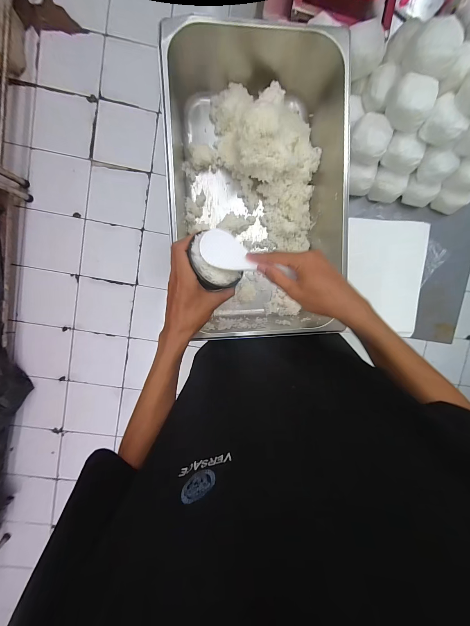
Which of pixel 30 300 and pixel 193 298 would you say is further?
pixel 30 300

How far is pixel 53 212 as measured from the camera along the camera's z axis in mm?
1302

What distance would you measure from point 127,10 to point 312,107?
141.7 cm

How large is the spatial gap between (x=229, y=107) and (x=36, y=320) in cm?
140.3

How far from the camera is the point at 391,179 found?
0.546 metres

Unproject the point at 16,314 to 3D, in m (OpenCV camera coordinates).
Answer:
(-1.133, 0.010, 1.307)

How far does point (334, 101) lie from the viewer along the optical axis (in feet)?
1.499

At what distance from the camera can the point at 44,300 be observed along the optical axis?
1.330 m

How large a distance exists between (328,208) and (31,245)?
57.97 inches

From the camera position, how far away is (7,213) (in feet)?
3.934

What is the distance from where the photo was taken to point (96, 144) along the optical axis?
1.308 m

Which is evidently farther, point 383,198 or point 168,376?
point 383,198

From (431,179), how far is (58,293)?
1.592 m

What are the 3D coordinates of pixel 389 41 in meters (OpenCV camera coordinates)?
(0.310, -0.543, 0.503)

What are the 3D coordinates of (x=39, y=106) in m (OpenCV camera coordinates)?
(-0.960, -1.018, 1.238)

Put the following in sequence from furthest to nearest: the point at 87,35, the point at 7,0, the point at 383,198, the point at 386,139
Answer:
the point at 87,35
the point at 7,0
the point at 383,198
the point at 386,139

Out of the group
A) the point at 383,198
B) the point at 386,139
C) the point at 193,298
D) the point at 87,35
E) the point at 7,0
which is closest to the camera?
the point at 193,298

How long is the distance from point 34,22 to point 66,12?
0.525ft

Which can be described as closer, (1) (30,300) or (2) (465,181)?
(2) (465,181)

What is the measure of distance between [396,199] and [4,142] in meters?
1.690

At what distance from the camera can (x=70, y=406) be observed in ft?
4.717

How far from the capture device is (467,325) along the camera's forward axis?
1617 mm

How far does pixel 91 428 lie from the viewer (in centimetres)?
146.8
